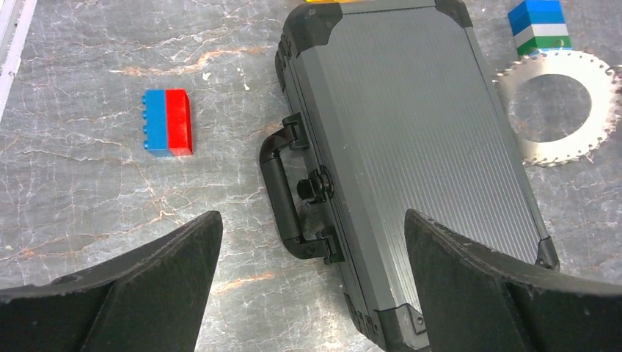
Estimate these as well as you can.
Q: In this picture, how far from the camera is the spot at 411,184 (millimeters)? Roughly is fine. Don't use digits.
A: two hundred eighty-five millimetres
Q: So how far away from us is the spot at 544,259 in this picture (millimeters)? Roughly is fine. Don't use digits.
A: three hundred eleven millimetres
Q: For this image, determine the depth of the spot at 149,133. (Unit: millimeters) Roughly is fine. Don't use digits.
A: three hundred thirteen millimetres
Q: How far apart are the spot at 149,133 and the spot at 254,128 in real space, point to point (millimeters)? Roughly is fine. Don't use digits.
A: one hundred eleven millimetres
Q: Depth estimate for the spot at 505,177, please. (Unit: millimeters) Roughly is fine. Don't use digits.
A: three hundred eighteen millimetres
